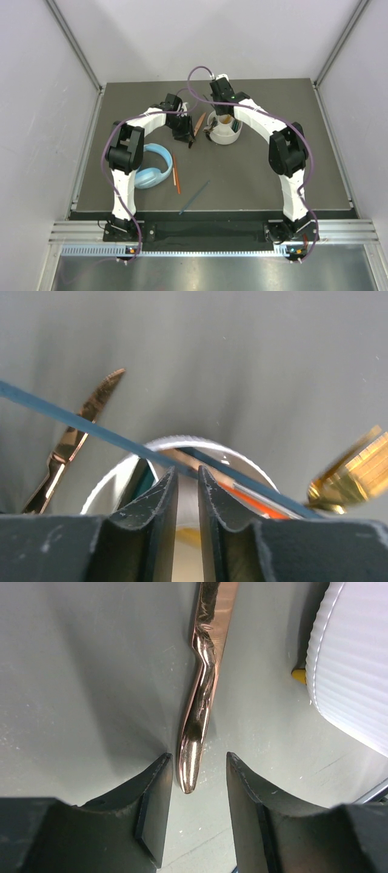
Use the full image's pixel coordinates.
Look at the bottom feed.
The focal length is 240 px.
fingertips → the bronze utensil at column 203, row 679: 2 in
